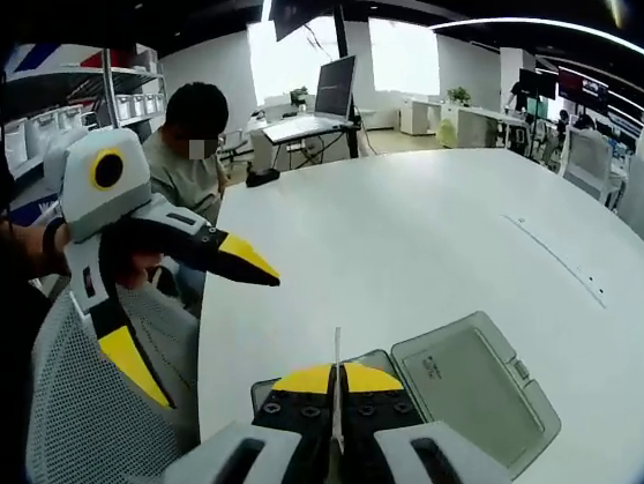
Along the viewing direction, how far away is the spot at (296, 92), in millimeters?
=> 2491
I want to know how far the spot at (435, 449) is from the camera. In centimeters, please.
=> 4.1
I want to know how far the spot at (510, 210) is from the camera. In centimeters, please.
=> 41.7
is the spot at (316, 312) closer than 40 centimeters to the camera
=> Yes
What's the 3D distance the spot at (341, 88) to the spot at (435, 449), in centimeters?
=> 90.3
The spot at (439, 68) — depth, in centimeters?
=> 378.8
